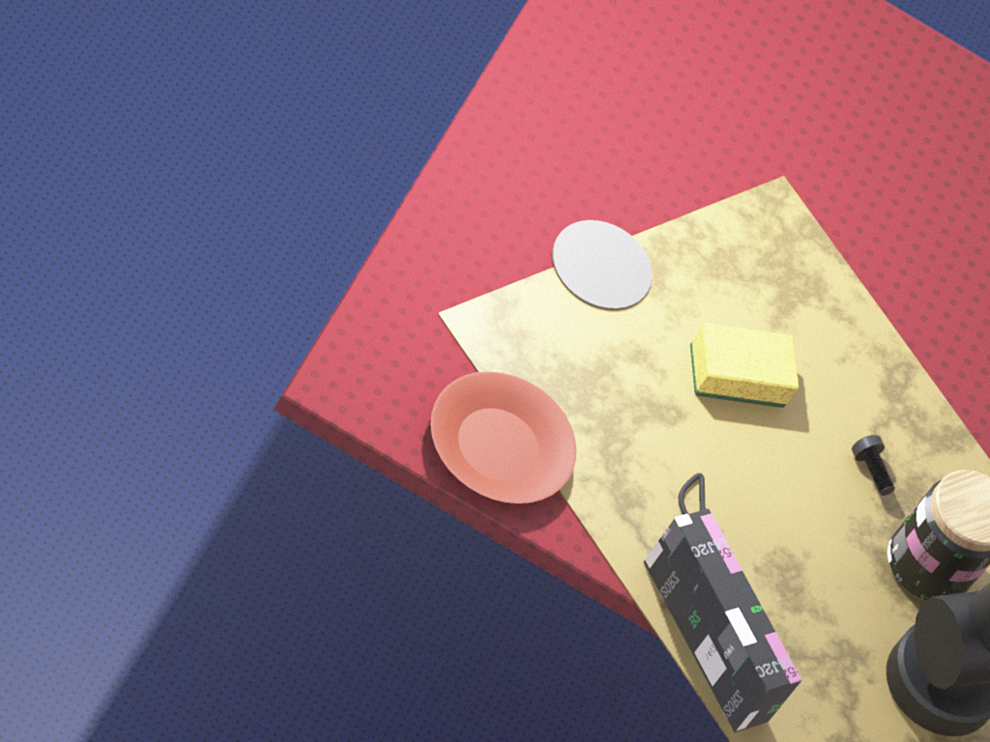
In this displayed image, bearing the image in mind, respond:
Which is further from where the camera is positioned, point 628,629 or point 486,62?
point 486,62

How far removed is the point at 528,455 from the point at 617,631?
0.723 m

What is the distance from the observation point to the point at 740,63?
13.710ft

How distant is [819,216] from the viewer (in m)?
4.103

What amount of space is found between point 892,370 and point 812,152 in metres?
0.259

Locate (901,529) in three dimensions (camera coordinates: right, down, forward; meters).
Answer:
(0.379, 0.148, 3.873)

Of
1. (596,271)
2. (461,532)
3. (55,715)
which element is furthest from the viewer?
(461,532)

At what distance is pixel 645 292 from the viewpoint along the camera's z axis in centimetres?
396.9

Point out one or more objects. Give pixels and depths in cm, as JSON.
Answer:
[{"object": "box", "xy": [721, 620], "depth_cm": 370.8}, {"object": "jar", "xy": [945, 537], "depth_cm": 381.0}]

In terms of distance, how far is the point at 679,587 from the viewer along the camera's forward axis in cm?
375.7

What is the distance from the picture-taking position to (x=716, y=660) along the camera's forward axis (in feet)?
12.235

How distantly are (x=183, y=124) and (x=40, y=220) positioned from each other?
23.1cm

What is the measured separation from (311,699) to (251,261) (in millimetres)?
549

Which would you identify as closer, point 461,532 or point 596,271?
point 596,271

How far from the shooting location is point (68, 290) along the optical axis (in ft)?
14.785

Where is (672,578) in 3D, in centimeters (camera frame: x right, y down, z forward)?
(16.1, 18.8, 376.3)

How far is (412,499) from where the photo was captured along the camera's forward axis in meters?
4.508

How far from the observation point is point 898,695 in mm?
3798
